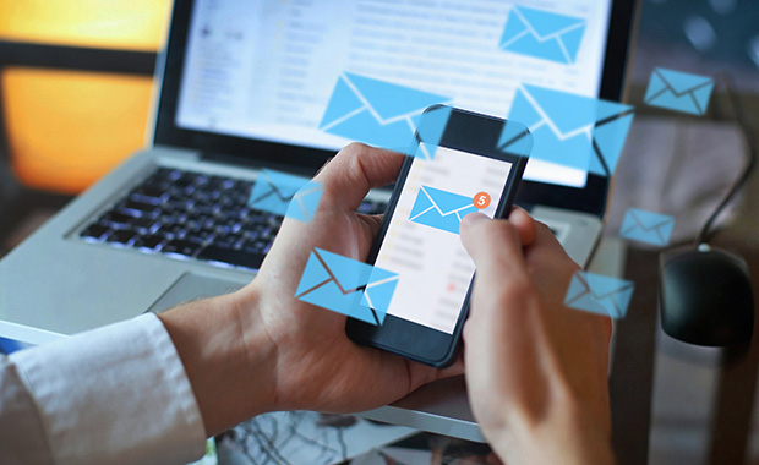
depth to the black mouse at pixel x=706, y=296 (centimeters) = 54.9
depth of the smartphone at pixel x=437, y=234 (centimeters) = 51.7
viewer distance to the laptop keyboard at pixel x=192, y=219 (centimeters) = 63.1
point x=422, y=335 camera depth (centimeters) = 50.3
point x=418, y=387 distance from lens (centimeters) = 51.2
